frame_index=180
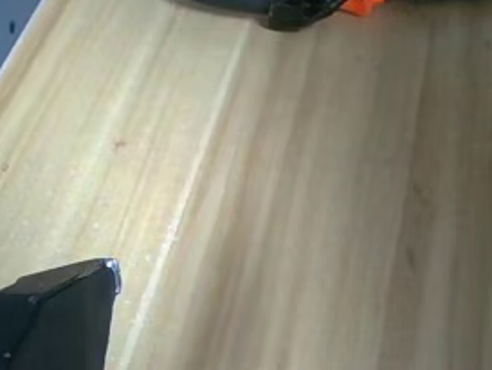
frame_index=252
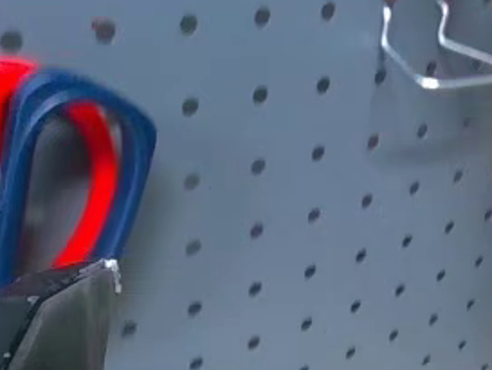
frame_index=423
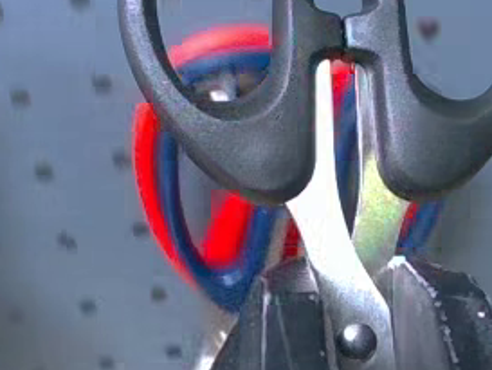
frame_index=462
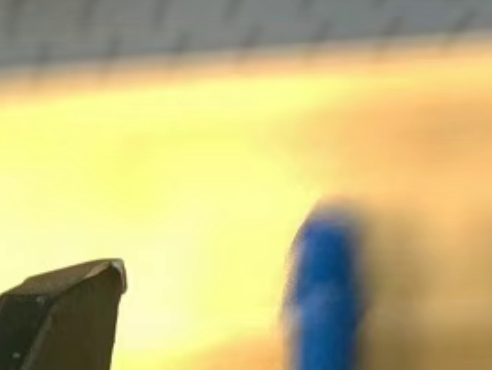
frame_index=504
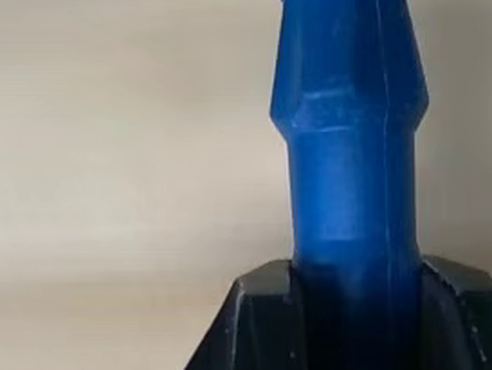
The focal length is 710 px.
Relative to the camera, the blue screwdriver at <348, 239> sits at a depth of 9.0 centimetres.
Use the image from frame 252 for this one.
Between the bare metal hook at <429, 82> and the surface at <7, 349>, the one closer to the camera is the surface at <7, 349>.
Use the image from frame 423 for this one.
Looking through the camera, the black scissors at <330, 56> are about 9.9 centimetres away.
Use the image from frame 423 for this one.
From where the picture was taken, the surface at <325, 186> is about 9.6 centimetres away.
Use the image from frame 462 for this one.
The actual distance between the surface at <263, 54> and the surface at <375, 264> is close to 8.9 centimetres.
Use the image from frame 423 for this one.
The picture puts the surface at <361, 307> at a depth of 9.5 centimetres.
